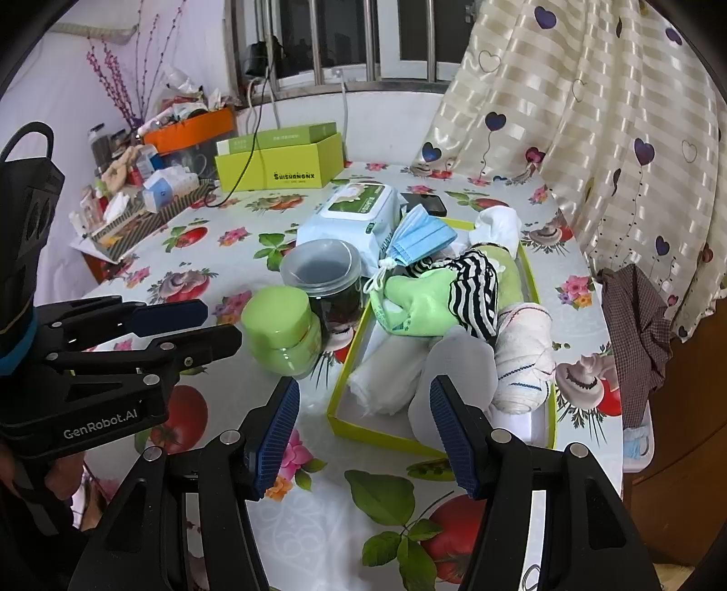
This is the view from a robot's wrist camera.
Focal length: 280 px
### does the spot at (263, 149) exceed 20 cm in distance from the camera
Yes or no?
yes

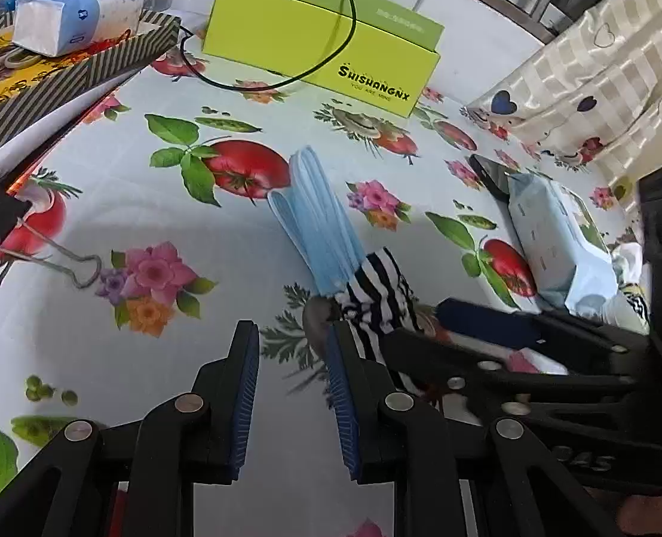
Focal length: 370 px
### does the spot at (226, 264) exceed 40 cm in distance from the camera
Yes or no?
no

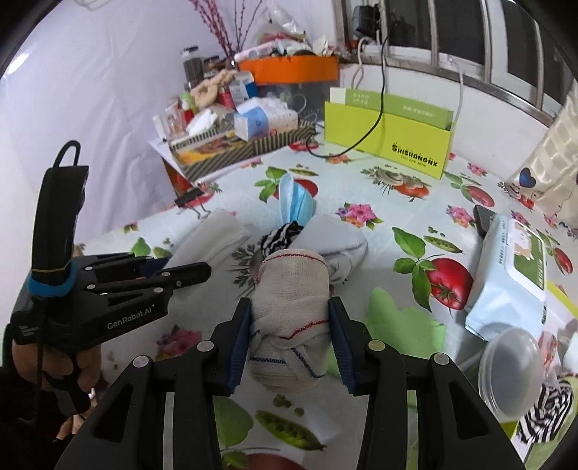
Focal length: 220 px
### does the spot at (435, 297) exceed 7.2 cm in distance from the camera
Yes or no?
yes

